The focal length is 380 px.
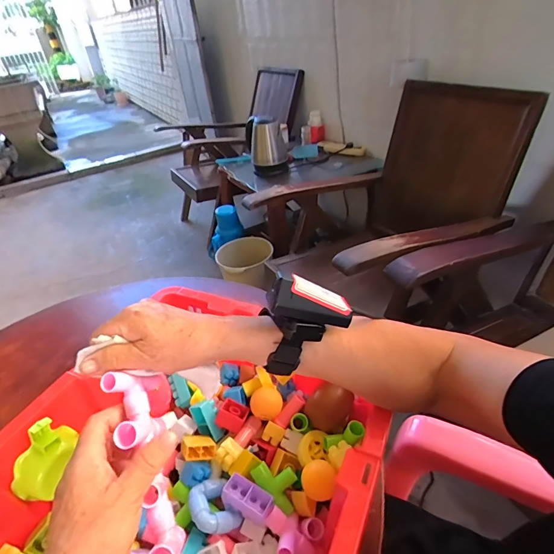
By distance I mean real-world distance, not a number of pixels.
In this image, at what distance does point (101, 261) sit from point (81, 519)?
5.895ft

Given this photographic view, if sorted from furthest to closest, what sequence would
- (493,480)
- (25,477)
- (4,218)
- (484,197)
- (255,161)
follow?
(4,218)
(255,161)
(484,197)
(493,480)
(25,477)

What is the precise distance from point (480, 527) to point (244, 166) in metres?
1.376

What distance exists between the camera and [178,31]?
2423mm

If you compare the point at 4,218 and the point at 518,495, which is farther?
the point at 4,218

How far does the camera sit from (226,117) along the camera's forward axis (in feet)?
8.109

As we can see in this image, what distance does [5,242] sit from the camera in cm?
200.4

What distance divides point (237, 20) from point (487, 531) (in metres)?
2.234

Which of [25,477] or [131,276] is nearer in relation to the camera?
[25,477]

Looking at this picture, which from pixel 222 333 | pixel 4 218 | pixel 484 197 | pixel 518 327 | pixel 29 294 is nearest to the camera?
pixel 222 333

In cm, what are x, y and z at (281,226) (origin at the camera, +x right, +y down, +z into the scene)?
(1.9, -21.0, 160.3)

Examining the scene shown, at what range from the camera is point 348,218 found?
69.43 inches

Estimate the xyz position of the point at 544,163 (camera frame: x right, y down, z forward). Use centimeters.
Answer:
(70.5, -29.8, 101.1)

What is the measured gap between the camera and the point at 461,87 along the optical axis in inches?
40.38

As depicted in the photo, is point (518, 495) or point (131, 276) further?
point (131, 276)

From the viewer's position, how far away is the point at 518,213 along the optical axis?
1112 millimetres

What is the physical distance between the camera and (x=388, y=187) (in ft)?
3.969

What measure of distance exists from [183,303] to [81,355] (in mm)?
226

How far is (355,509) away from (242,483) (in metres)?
0.146

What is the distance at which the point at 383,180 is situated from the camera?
1.199 m

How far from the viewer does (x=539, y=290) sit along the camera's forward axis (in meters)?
0.956

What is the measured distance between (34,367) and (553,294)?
1.147 meters

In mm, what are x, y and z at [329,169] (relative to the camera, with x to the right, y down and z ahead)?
(210, -433, 1543)
